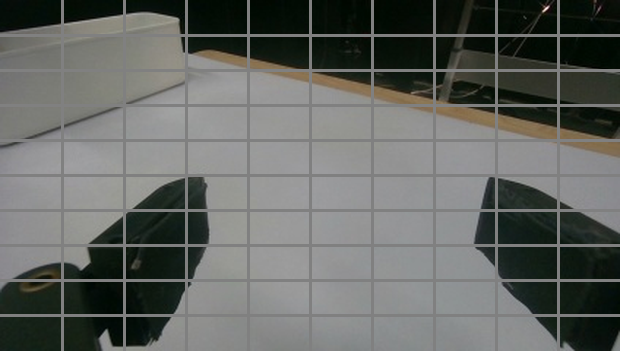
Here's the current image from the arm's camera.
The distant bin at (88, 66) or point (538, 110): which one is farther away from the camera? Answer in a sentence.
Point (538, 110) is the farther one.
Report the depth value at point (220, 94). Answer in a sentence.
It's 478 mm away.
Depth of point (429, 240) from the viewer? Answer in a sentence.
Its depth is about 249 mm.
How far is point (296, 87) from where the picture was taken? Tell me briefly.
Depth: 506 mm.
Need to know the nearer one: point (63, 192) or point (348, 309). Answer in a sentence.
The nearer one is point (348, 309).
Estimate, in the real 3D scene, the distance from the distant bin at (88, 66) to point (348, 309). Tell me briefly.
roughly 408 mm
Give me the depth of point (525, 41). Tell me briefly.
Close to 1514 mm.
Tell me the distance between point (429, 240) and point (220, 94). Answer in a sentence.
They're about 367 mm apart.
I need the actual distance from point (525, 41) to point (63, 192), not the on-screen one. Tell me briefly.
~1878 mm
